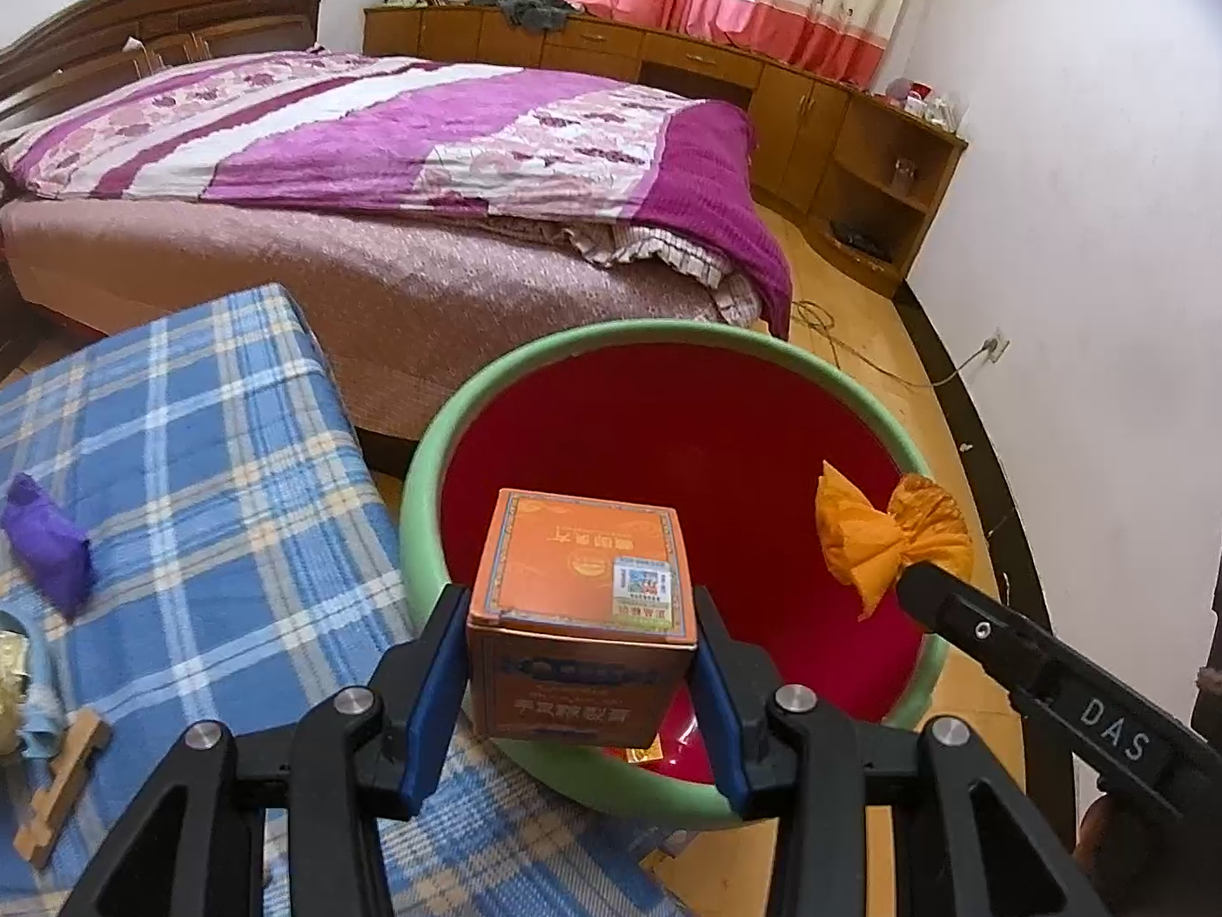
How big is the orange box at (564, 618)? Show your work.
True span ~ 4.3 cm
Opposite edges: (470, 609), (696, 632)
Span in pixels = sqrt((696 - 470)**2 + (632 - 609)**2) = 227 px
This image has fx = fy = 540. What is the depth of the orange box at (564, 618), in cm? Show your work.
Depth = focal length * true span / span in pixels = 540 * 4.3 / 227 = 10.2 cm
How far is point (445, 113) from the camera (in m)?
0.95
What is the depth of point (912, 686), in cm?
17.0
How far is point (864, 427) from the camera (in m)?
0.26
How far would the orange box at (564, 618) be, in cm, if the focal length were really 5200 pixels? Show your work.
Depth = focal length * true span / span in pixels = 5200 * 4.3 / 227 = 98.5 cm
